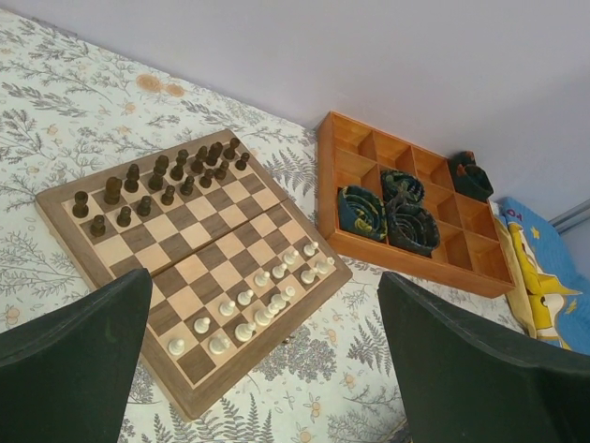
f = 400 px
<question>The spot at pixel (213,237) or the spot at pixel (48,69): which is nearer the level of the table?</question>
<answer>It's the spot at pixel (48,69).</answer>
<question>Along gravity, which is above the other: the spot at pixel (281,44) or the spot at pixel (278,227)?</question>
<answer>It's the spot at pixel (281,44).</answer>
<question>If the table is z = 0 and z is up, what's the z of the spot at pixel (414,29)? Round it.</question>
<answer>Its height is 22 centimetres.</answer>
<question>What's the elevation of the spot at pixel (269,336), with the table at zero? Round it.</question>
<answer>It's 2 centimetres up.</answer>
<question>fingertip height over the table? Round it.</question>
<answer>The drop is 32 centimetres.</answer>
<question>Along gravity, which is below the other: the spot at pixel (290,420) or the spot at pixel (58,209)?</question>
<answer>The spot at pixel (290,420) is lower.</answer>
